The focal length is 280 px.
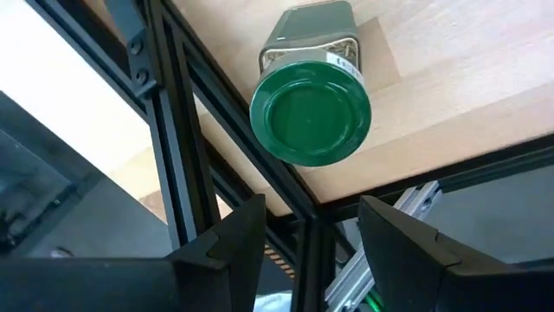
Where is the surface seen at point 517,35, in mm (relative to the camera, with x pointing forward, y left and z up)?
(172, -147, 76)

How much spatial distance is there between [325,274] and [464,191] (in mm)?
151

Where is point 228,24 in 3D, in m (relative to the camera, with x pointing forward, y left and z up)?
(0.192, 0.035, 0.092)

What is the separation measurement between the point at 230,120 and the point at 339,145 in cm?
12.6

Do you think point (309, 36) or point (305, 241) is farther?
point (305, 241)

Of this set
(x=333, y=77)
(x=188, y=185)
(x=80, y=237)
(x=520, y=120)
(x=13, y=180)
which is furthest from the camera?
(x=80, y=237)

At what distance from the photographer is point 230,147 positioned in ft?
0.83

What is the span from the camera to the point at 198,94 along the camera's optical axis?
0.20m

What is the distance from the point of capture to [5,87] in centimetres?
25.4

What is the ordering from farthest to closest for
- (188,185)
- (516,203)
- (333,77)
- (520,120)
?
(516,203) → (520,120) → (188,185) → (333,77)

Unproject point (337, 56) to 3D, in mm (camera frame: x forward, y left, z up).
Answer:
(94, -19, 34)

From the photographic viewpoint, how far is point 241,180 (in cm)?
27.4

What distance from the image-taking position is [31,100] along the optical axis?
0.853 ft

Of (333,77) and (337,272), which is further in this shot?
(337,272)

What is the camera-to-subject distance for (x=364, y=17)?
0.18m

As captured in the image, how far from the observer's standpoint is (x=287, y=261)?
308mm

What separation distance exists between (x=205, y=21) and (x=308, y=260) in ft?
0.66

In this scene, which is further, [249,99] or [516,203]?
[516,203]

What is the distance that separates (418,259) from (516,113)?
0.672ft

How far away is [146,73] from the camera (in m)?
0.15

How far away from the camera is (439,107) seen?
20.9 centimetres

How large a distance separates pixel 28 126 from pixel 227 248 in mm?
1665

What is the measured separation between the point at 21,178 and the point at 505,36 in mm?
1894
